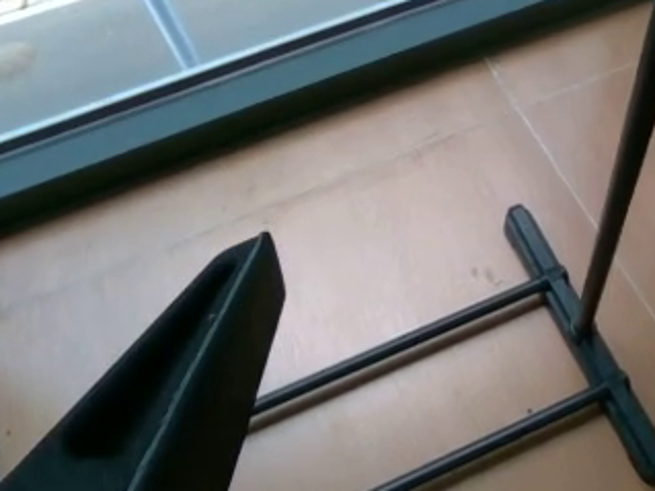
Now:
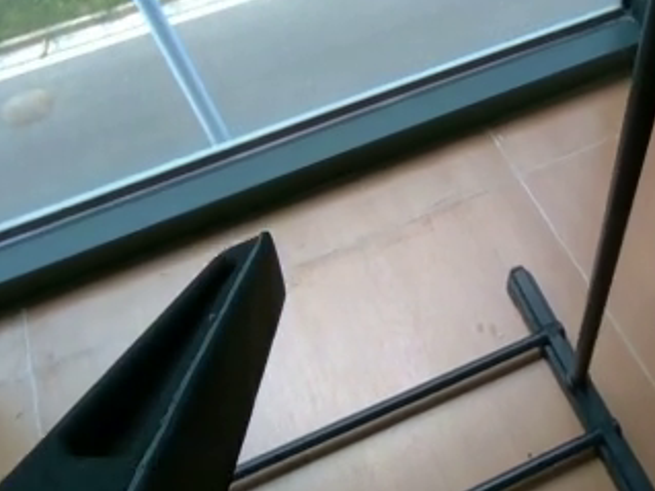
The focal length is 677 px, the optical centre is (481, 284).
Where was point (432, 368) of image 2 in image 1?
[426, 324]
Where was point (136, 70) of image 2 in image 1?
[120, 22]
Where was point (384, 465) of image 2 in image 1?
[375, 424]
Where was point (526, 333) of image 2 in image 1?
[525, 278]
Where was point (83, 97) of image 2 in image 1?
[65, 51]
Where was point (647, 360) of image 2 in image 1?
out of view
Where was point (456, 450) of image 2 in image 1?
[451, 409]
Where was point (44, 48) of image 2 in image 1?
out of view
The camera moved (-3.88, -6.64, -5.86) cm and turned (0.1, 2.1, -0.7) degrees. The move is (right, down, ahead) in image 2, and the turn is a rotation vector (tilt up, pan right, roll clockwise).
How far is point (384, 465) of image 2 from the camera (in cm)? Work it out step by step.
Same point in image 1: (375, 424)
Lens distortion: small
Corrected for the turn = (375, 424) rotated by (-0.1, -2.1, 0.7) degrees = (348, 425)
Parallax in y = 425 − 465 = -40 px
Pixels from centre = 425 − 284 = 141 px
Depth = (focal length × move down − pixels from centre × move ahead) ÷ parallax = (677 × (-6.64) − 141 × (-5.86)) ÷ (-40) = (-4495.28 − (-826.26)) ÷ (-40) = -3669.02 ÷ (-40) = 91.7 cm
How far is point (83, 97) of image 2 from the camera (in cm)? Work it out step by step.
Same point in image 1: (65, 51)
Lens distortion: small
Corrected for the turn = (65, 51) rotated by (-0.1, -2.1, 0.7) degrees = (33, 41)
Parallax in y = 41 − 97 = -56 px
Pixels from centre = 41 − 284 = -243 px
Depth = (focal length × move down − pixels from centre × move ahead) ÷ parallax = (677 × (-6.64) − (-243) × (-5.86)) ÷ (-56) = (-4495.28 − 1423.98) ÷ (-56) = -5919.26 ÷ (-56) = 105.7 cm
